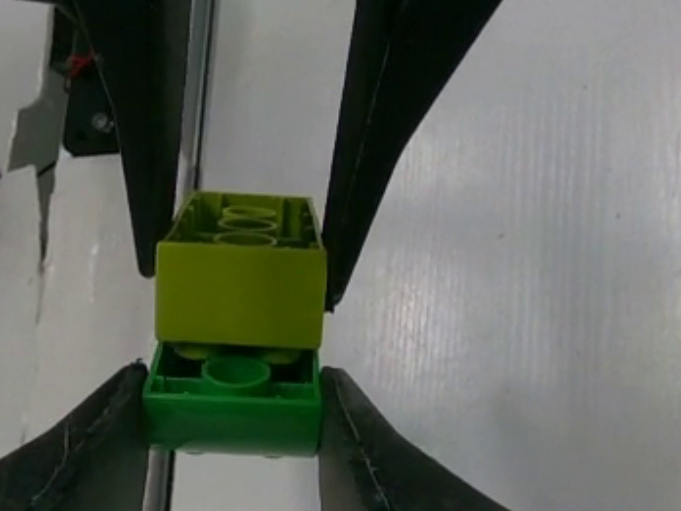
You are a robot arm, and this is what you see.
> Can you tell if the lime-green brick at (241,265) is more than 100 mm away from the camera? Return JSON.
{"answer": true}
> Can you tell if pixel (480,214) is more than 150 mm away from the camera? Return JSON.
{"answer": true}
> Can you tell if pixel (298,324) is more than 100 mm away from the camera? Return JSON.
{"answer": true}
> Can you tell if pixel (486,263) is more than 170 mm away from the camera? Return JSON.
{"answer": true}
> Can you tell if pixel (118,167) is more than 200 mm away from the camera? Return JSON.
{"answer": true}
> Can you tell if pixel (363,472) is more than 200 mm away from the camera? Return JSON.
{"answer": false}
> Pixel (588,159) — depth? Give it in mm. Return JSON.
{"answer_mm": 369}
